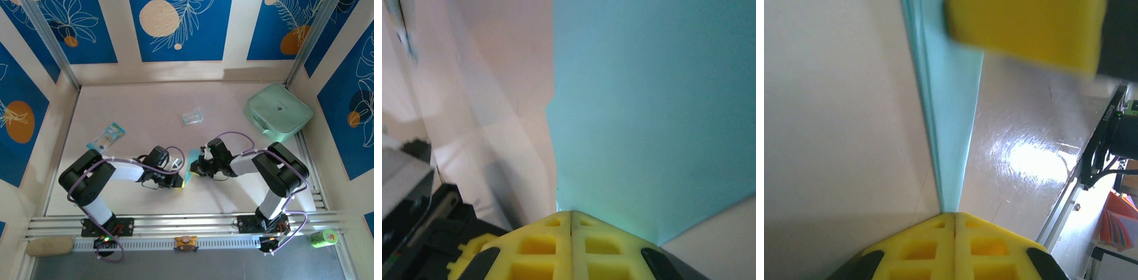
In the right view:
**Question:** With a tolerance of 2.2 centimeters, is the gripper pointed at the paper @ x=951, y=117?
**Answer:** no

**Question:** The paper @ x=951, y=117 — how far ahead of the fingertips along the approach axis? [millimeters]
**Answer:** 8 millimeters

